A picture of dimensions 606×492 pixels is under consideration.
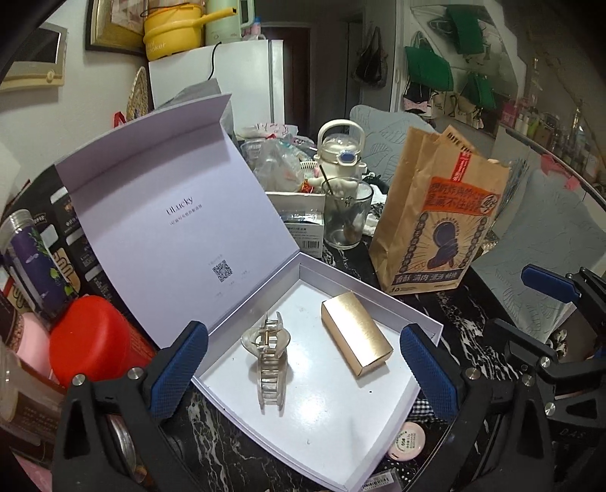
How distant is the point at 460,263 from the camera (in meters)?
0.30

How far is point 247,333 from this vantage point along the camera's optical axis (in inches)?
9.27

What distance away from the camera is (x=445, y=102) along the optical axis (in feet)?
4.94

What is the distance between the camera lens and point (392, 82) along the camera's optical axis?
4.498 ft

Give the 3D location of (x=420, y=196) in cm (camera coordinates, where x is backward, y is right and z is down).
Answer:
(-22.9, 13.2, -6.6)

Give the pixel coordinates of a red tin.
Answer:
[94, 340]

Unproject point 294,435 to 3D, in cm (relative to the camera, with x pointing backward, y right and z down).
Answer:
(-20.1, -0.8, 19.7)

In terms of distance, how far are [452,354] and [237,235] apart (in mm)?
339

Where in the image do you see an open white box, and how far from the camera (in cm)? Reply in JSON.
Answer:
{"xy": [333, 424], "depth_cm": 21.0}

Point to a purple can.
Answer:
[29, 265]

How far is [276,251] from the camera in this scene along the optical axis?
30.5cm

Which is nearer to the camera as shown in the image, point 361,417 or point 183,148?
point 361,417

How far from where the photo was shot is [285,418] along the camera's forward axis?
0.21m

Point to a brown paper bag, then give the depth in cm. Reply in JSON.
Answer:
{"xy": [434, 227], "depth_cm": 26.1}

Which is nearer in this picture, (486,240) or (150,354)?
(150,354)

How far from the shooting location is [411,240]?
26.8 centimetres

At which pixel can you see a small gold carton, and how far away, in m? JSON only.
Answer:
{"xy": [356, 332], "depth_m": 0.257}

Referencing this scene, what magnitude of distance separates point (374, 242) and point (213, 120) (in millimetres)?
308

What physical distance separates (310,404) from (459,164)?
0.32 meters

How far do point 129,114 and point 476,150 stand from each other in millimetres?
581

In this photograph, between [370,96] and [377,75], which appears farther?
[370,96]

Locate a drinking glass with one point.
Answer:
(346,215)

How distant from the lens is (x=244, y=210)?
283mm
